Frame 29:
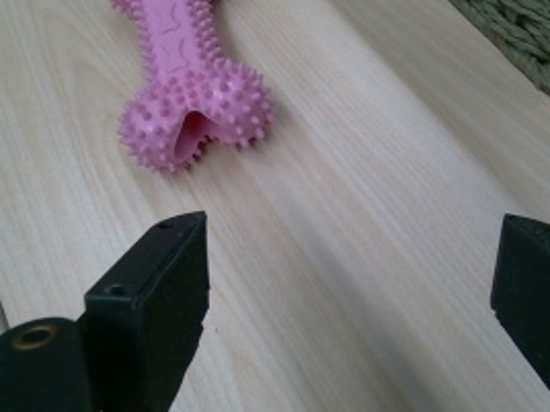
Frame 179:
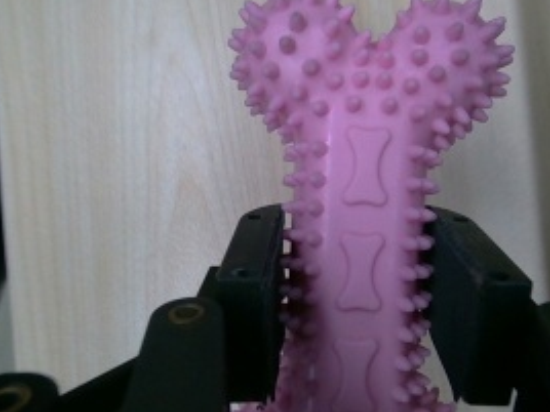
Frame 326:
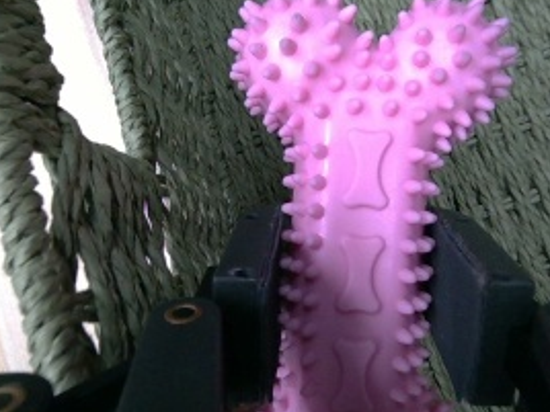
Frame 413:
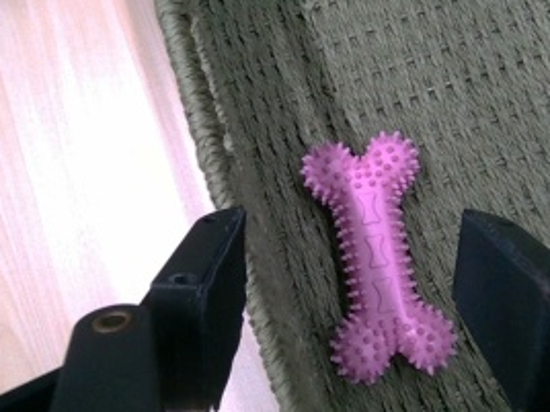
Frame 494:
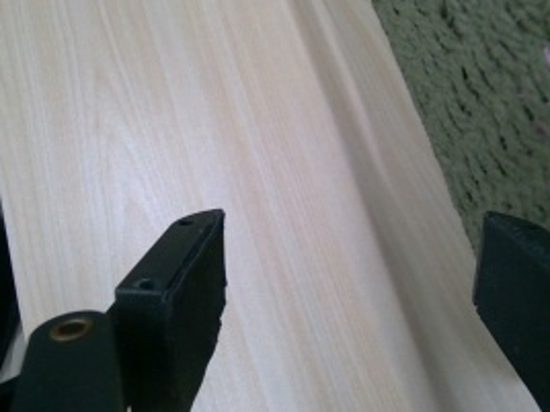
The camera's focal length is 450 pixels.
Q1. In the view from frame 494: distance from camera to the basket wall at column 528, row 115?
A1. The basket wall at column 528, row 115 sits about 13.7 cm away.

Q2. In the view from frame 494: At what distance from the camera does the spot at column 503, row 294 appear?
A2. That's 8.6 cm.

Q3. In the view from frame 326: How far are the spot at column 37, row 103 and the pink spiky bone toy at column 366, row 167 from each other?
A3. I'd say 5.8 cm.

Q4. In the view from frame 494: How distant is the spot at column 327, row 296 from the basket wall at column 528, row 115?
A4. Estimated: 12.0 cm.

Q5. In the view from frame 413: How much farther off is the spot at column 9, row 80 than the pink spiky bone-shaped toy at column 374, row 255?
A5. About 8.6 cm further away.

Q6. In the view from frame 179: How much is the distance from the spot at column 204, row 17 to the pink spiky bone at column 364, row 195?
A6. 11.7 cm

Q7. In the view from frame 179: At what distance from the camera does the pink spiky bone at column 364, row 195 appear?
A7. 7.3 cm or so.

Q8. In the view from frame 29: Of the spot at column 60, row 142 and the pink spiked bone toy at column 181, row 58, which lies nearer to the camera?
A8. The closer one is the pink spiked bone toy at column 181, row 58.

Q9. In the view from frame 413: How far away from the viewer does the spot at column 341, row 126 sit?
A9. 24.8 cm.

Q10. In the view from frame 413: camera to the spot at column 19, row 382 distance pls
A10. Roughly 25.5 cm.

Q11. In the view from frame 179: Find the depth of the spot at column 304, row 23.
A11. Around 7.4 cm.

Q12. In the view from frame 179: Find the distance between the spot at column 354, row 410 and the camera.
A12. Maybe 7.2 cm.

